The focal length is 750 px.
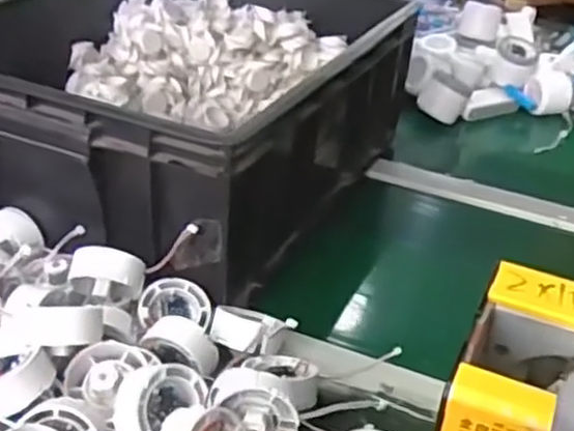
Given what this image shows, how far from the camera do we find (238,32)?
87.1cm

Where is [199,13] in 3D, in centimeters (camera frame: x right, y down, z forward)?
(-10.0, -23.0, 87.8)

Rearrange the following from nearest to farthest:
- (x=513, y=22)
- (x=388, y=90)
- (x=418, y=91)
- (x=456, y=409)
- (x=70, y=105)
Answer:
(x=456, y=409), (x=70, y=105), (x=388, y=90), (x=418, y=91), (x=513, y=22)

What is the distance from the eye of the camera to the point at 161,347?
20.72 inches

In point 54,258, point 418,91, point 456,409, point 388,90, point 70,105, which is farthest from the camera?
point 418,91

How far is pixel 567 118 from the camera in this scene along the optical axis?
102.7cm

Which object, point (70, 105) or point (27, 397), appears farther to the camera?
point (70, 105)

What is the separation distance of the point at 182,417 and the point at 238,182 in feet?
0.580

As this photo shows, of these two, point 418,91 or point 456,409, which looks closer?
point 456,409

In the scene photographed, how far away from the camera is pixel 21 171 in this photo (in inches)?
26.52

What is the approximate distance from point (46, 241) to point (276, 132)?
0.704 ft

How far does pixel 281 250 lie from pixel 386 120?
28.1 cm

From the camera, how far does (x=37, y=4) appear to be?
0.812 metres

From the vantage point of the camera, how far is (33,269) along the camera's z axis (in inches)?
24.46

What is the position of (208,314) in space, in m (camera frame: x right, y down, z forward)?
(-0.060, 0.076, 0.576)

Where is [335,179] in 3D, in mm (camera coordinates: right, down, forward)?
(51, -37, 791)

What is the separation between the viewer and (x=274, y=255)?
0.680 meters

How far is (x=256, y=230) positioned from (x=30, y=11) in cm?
38.0

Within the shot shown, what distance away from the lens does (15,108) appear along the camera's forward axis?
0.576 metres

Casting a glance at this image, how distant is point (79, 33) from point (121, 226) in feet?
1.198

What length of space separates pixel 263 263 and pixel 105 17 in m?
0.401

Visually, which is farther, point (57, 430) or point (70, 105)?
point (70, 105)

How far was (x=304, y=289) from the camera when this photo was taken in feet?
2.532
